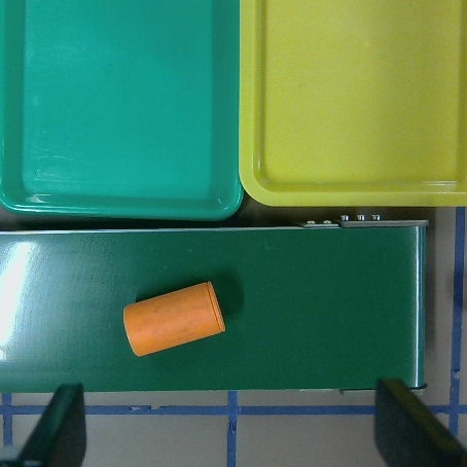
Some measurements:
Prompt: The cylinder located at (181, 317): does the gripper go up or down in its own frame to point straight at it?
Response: In the gripper frame, pointing straight at the cylinder located at (181, 317) requires the gripper to move down.

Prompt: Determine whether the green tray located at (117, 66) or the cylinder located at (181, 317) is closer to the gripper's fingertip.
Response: Measured against the green tray located at (117, 66) and the cylinder located at (181, 317), the gripper tips sit closer to the cylinder.

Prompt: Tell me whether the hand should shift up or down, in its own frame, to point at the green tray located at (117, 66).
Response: In the tool frame, the vertical direction toward the green tray located at (117, 66) is up.

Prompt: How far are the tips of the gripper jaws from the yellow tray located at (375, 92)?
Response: The yellow tray located at (375, 92) is located 42.5 centimeters from the end effector's fingertips.

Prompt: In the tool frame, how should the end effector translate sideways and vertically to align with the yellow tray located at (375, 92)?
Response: The sideways and vertical offset from the gripper's axis to the yellow tray located at (375, 92) is 17.9 centimeters to the right and 16.0 centimeters up.

